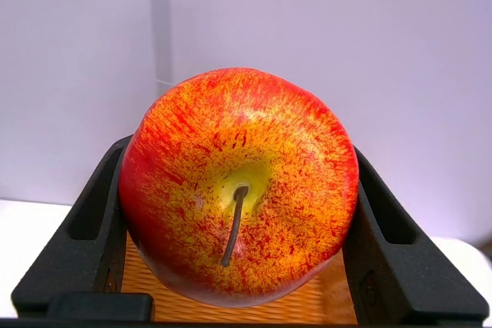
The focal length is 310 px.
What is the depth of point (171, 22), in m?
0.229
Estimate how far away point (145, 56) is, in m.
0.251
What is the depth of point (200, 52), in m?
0.245
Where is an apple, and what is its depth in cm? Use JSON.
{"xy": [240, 175], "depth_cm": 8.4}
